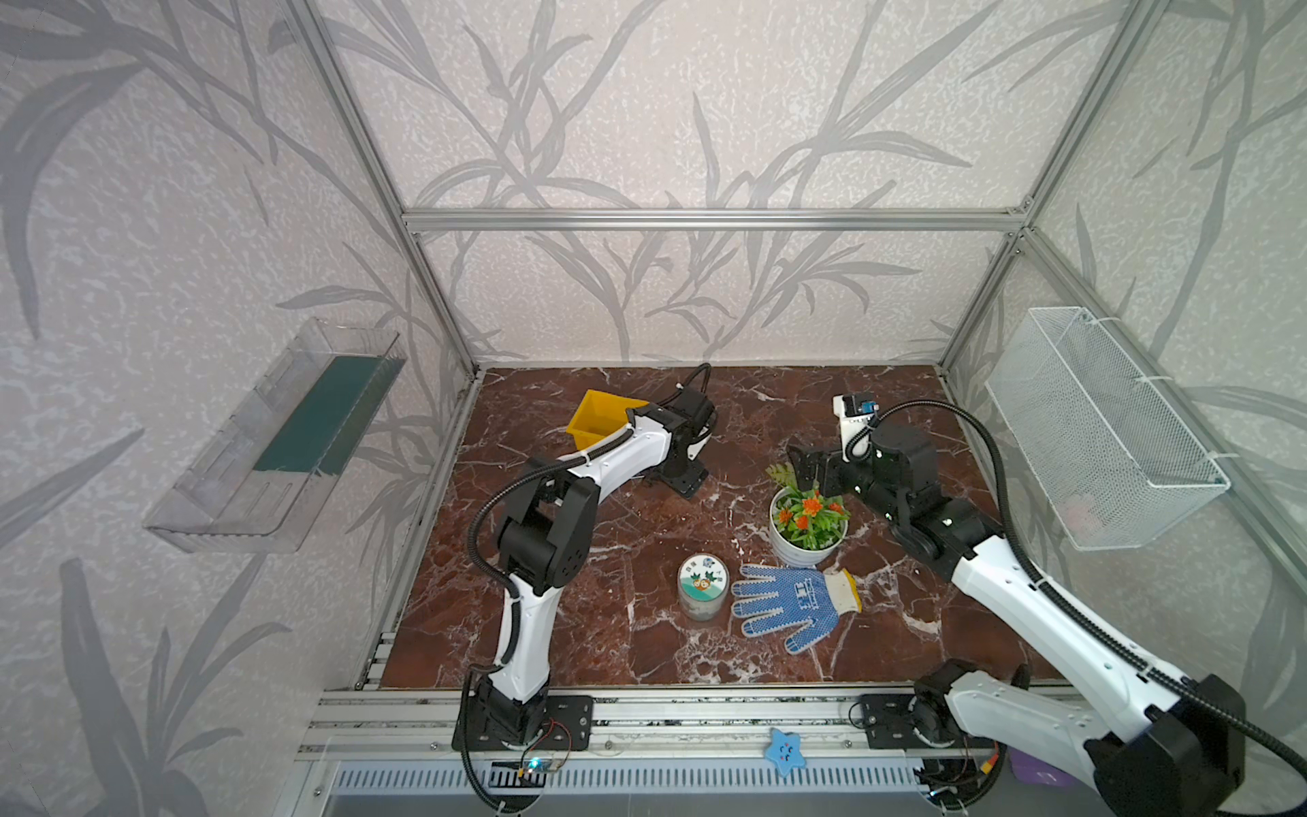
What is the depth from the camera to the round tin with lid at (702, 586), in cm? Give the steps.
Real span ~ 8.4 cm
Opposite edges: (676, 586), (729, 586)
Apparent span = 729 - 676 = 53 px
Focal length ~ 500 px
Distance = focal length * real span / apparent span = 500 * 8.4 / 53 = 79.2 cm
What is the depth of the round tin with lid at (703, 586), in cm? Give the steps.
Real span ~ 11.0 cm
Opposite edges: (703, 551), (703, 620)
Apparent span = 620 - 551 = 69 px
Distance = focal length * real span / apparent span = 500 * 11.0 / 69 = 79.7 cm
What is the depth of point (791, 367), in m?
1.238
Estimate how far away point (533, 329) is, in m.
1.198
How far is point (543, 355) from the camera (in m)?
1.264
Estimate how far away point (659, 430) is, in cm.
69.1
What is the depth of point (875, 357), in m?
1.281
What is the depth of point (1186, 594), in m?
0.687
